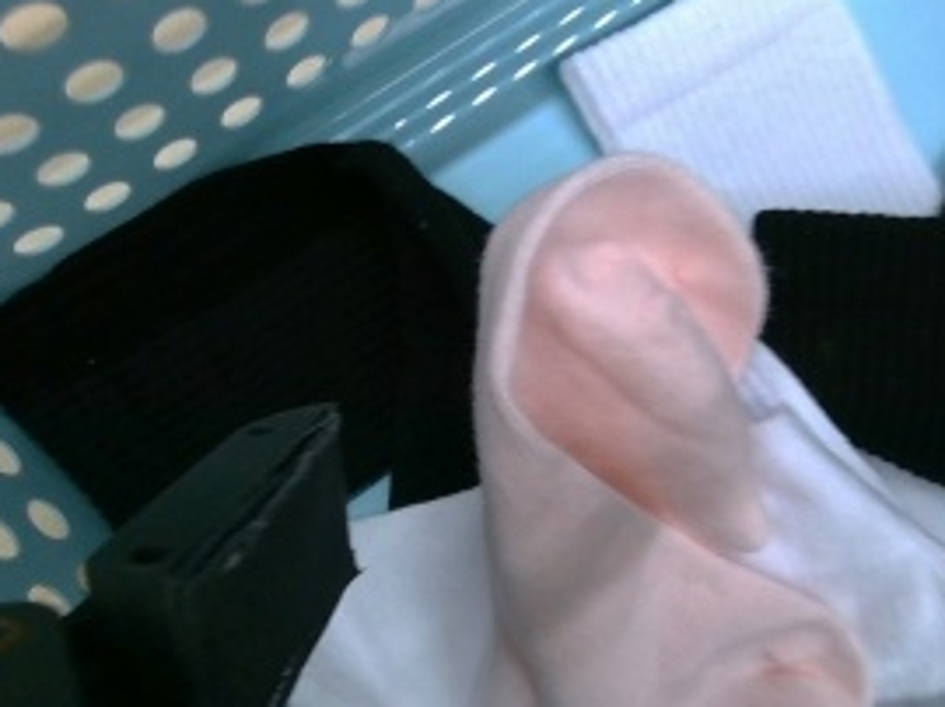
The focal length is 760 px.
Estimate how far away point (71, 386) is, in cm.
15.4
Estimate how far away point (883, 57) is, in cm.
18.9
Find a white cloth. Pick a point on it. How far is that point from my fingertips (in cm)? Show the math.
Where the fingertips would meet: pixel (649, 456), depth ≈ 11.4 cm
White cloth: pixel (736, 85), depth ≈ 17.8 cm
Ahead = object depth - fingertip depth = 17.8 - 11.4 = 6.4 cm
Right of the fingertips ≈ 2.6 cm
Down from the fingertips ≈ -8.3 cm
Total distance = √(ahead² + right² + down²) = √(6.4² + 2.6² + (-8.3)²) = 10.8 cm
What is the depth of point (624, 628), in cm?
13.5
